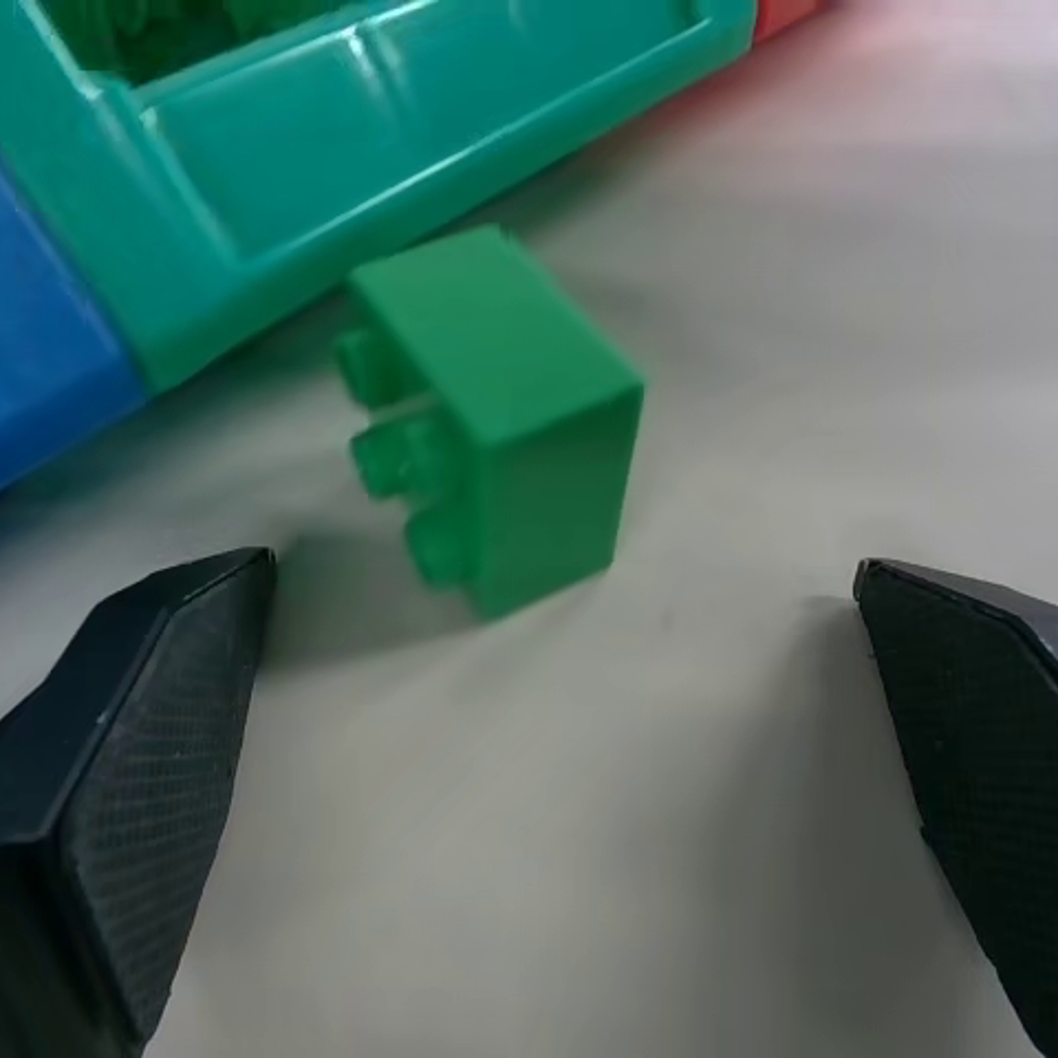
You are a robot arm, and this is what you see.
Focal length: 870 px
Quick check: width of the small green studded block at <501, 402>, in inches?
about 1.2 in
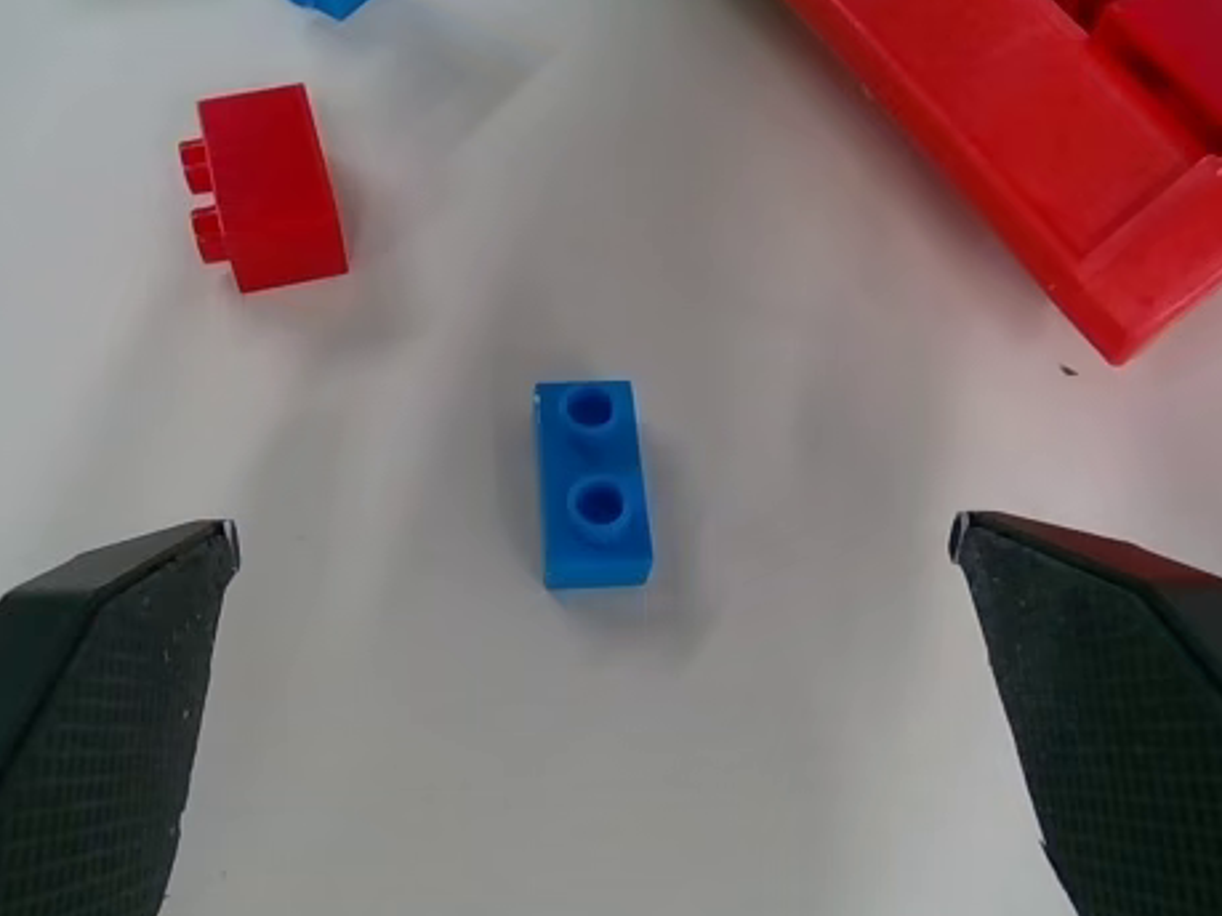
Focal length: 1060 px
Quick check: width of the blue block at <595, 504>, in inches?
about 0.6 in
